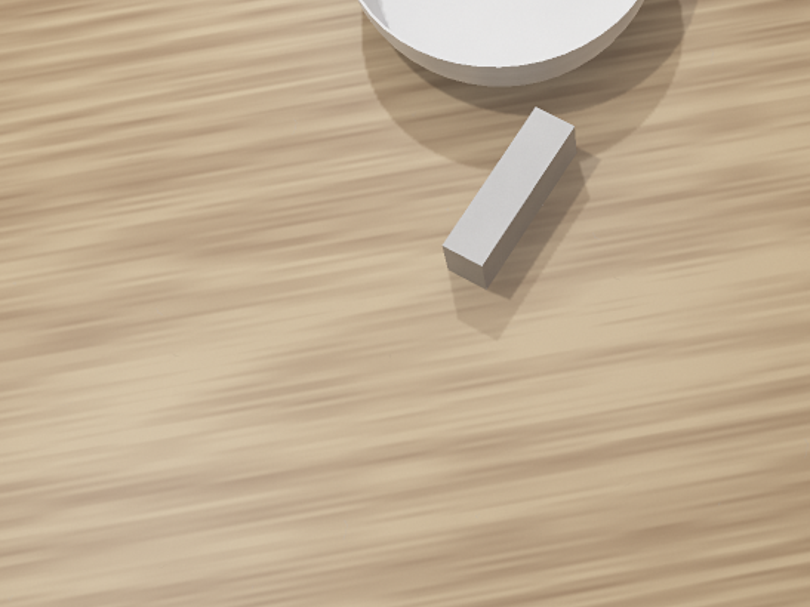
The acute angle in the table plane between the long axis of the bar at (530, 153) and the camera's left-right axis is 57°.
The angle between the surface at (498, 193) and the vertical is 90°.
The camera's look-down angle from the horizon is 65°.
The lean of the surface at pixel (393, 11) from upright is 90°.
